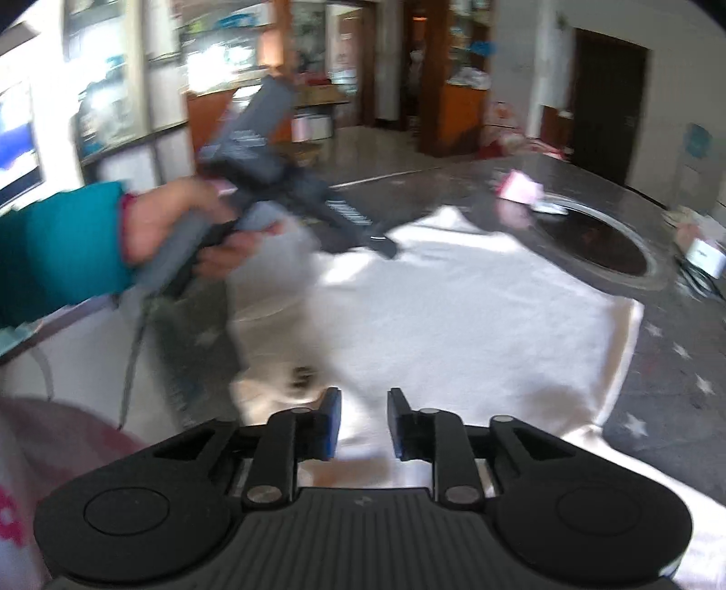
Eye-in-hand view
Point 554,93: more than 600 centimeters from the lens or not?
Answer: no
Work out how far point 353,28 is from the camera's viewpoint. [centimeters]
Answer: 362.3 centimeters
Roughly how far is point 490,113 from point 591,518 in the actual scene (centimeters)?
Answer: 420.3 centimeters
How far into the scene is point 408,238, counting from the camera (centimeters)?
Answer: 37.8 centimeters
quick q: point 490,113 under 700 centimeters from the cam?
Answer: yes
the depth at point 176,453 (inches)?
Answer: 2.8 inches
